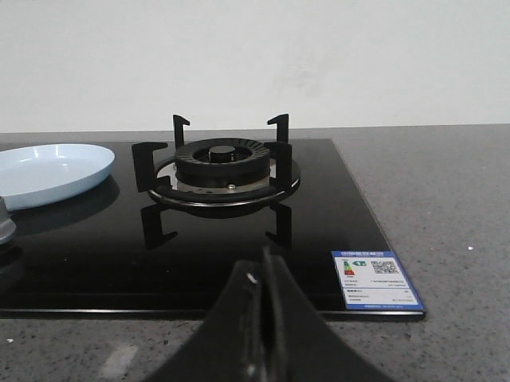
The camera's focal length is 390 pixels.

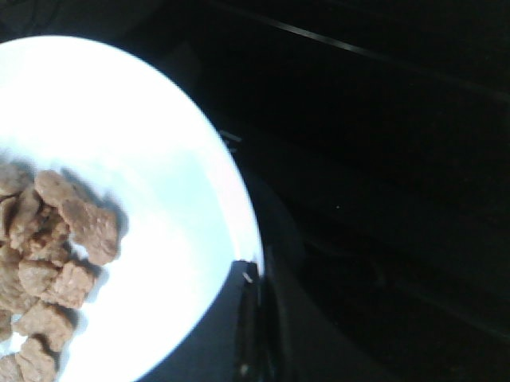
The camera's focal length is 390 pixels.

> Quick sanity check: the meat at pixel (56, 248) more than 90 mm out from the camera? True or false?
True.
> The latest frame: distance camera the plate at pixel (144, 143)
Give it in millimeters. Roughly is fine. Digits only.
150
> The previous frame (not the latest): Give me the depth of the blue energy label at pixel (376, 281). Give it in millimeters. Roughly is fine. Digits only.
268
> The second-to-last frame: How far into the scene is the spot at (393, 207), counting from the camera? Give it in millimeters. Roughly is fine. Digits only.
394
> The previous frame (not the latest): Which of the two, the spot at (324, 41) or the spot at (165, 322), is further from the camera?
spot at (324, 41)
